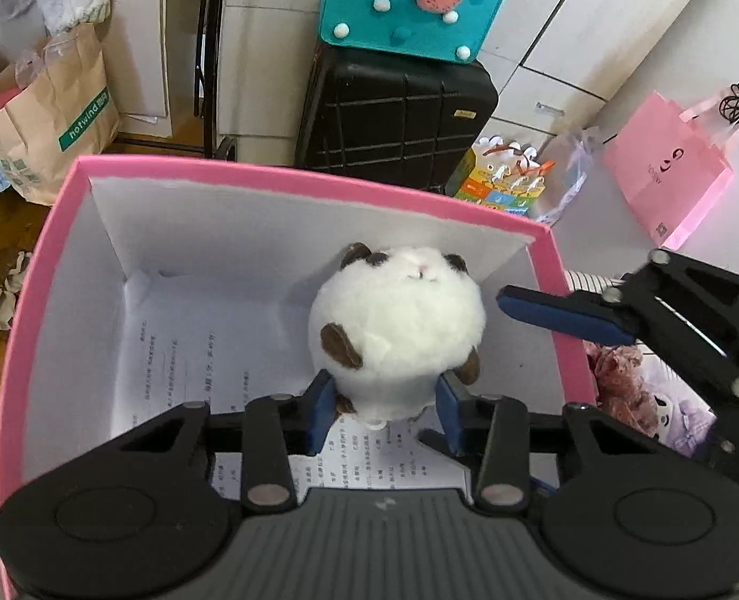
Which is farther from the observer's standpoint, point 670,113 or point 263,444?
point 670,113

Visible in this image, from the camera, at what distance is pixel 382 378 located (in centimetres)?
14.4

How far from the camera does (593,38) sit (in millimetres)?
709

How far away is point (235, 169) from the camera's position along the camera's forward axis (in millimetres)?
133

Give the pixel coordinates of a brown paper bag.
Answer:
[50,117]

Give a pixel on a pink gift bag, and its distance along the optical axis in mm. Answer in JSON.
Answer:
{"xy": [670, 171], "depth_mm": 668}

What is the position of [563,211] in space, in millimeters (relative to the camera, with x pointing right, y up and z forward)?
(609, 275, 1130)

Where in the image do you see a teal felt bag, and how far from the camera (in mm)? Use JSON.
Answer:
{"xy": [412, 5], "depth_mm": 511}

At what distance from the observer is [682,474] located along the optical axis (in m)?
0.050

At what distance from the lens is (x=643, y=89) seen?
77.4cm

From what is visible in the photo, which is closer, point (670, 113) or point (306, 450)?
point (306, 450)

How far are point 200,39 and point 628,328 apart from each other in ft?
3.898

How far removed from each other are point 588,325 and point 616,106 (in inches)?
44.03

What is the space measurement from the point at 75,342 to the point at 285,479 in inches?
4.73

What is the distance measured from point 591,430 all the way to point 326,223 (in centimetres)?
12.4

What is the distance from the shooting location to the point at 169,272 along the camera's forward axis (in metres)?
0.190

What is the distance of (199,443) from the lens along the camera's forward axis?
7.9 centimetres

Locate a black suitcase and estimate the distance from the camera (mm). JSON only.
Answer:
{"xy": [397, 106], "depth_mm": 656}

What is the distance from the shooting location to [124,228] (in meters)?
0.153

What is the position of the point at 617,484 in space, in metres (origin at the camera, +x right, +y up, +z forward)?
(0.042, -0.032, 0.053)

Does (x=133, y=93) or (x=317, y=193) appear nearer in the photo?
(x=317, y=193)
